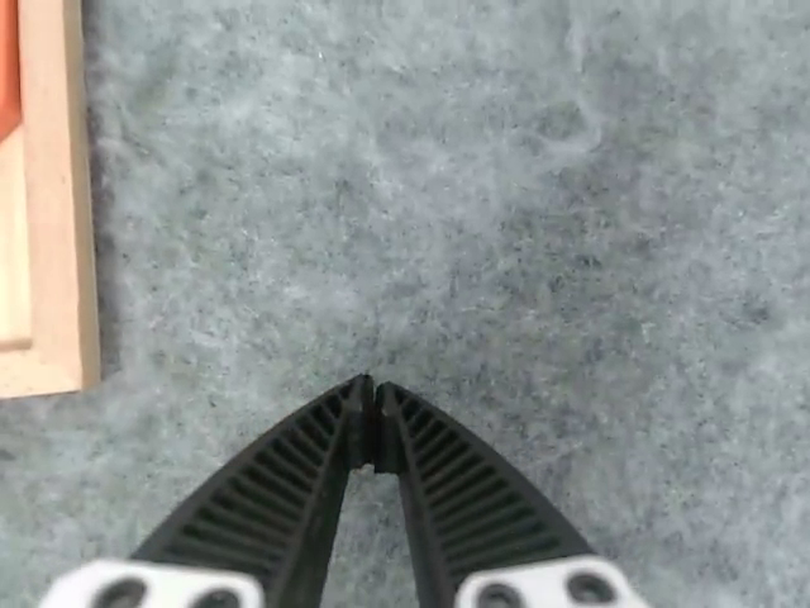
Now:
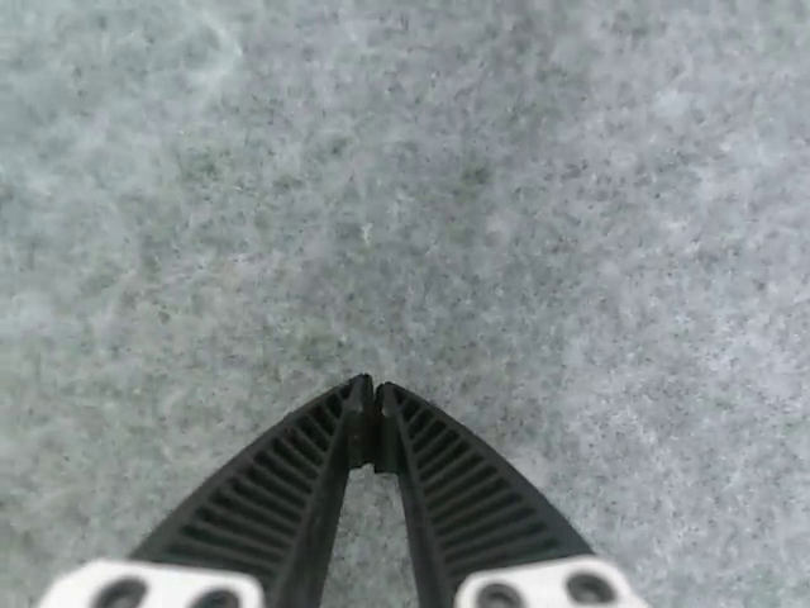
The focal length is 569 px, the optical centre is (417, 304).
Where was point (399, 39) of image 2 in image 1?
[722, 172]
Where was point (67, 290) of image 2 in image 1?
[373, 286]
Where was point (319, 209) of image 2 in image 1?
[609, 293]
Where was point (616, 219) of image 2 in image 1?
out of view
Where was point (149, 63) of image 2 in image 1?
[510, 119]
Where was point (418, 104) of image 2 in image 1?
[722, 233]
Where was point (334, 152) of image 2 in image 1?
[638, 248]
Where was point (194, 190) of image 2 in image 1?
[509, 238]
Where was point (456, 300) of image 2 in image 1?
[703, 421]
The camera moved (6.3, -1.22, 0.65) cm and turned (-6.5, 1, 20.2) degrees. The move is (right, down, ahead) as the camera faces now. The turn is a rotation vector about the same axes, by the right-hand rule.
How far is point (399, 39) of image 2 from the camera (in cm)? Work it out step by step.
In image 1: (722, 172)
Lens distortion: small
Without the rotation = (722, 172) rotated by (6.5, -1, -20.2) degrees = (645, 4)
Parallax in x = 645 - 399 = 246 px
Pixels from centre = 645 - 417 = 228 px
Depth = (focal length * move right - pixels from centre * move ahead) / parallax = (569 * 6.3 - 228 * 0.65) / 246 = (3584.7 - 148.2) / 246 = 3436.5 / 246 = 14.0 cm
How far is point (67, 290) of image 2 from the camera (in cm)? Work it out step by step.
In image 1: (373, 286)
Lens distortion: small
Without the rotation = (373, 286) rotated by (6.5, -1, -20.2) degrees = (348, 240)
Parallax in x = 348 - 67 = 281 px
Pixels from centre = 348 - 417 = -69 px
Depth = (focal length * move right - pixels from centre * move ahead) / parallax = (569 * 6.3 - (-69) * 0.65) / 281 = (3584.7 - (-44.85)) / 281 = 3629.55 / 281 = 12.9 cm
